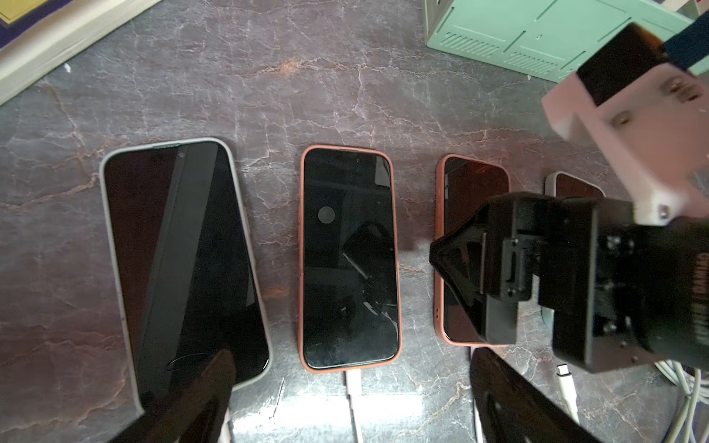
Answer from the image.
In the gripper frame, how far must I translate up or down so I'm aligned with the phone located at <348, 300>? down: 4.0 centimeters
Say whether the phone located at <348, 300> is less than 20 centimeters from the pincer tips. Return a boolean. true
